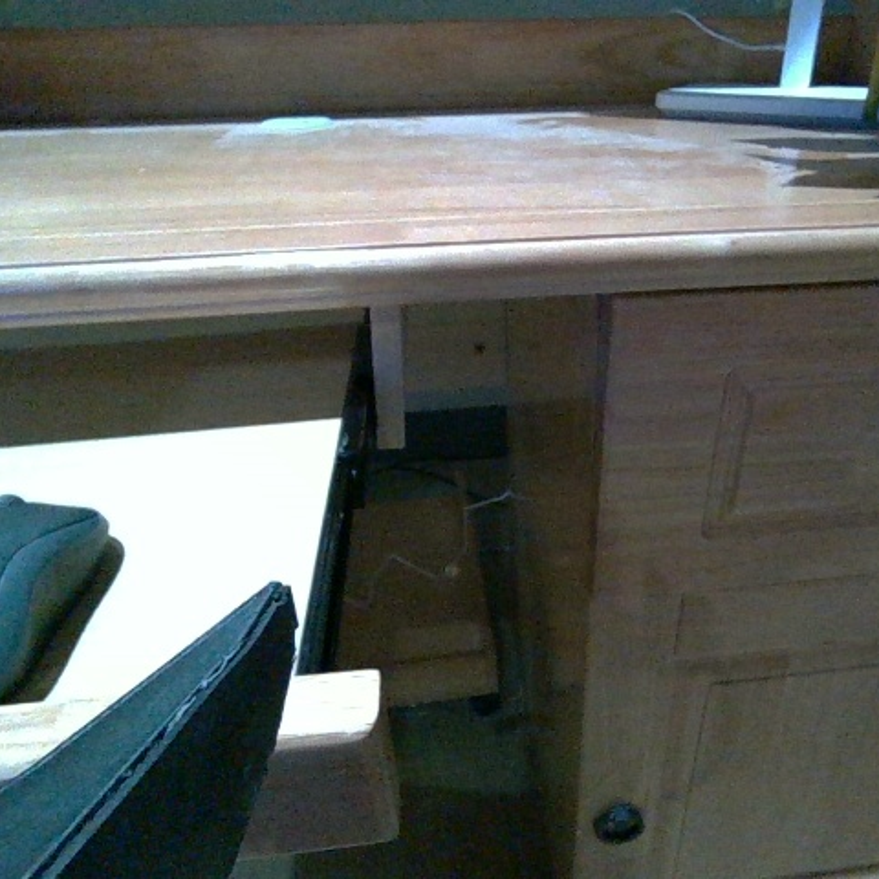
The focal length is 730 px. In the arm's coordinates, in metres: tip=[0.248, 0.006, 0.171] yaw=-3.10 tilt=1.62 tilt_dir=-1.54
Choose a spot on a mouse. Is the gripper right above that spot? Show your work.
Mouse: pixel (4, 586)
Going straight down, the gripper lands at: (582, 703)
Offset right in the image ≈ -0.158 m
Offset up in the image ≈ 0.086 m
Image right, in the arm's axes = (cos(yaw), sin(yaw)) = (cos(-3.10), sin(-3.10)) = (-0.999, -0.042)
Image up, in the arm's axes = (-sin(yaw), cos(yaw)) = (0.042, -0.999)
Move = offset right × image right + offset up × image up = -0.158 × (-0.999, -0.042) + 0.086 × (0.042, -0.999) = (0.161, -0.079) m
Target = tip + move = (0.248, 0.006) + (0.161, -0.079) = (0.409, -0.073) m
Distance to move = √(0.161² + (-0.079)²) = 0.179 m
Lined up (within 0.02 m)? 0.179 ≥ 0.02, so no
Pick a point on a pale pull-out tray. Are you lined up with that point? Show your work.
Pale pull-out tray: pixel (180, 531)
Going straight down, the gripper lands at: (582, 703)
Offset right in the image ≈ -0.137 m
Offset up in the image ≈ 0.144 m
Image right, in the arm's axes = (cos(yaw), sin(yaw)) = (cos(-3.10), sin(-3.10)) = (-0.999, -0.042)
Image up, in the arm's axes = (-sin(yaw), cos(yaw)) = (0.042, -0.999)
Move = offset right × image right + offset up × image up = -0.137 × (-0.999, -0.042) + 0.144 × (0.042, -0.999) = (0.143, -0.138) m
Target = tip + move = (0.248, 0.006) + (0.143, -0.138) = (0.391, -0.132) m
Distance to move = √(0.143² + (-0.138)²) = 0.199 m
Lined up (within 0.02 m)? 0.199 ≥ 0.02, so no
